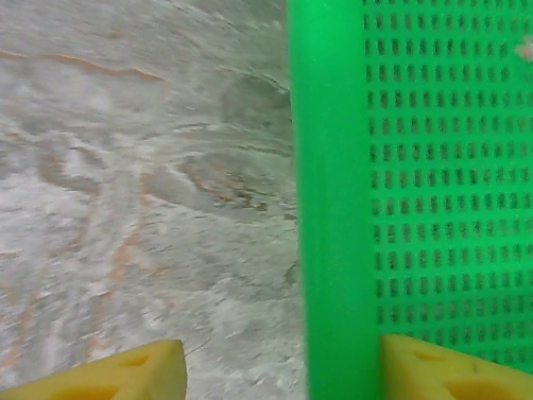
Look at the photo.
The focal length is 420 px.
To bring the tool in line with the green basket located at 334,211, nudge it right.
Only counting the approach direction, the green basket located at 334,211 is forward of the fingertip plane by 0.01 metres.
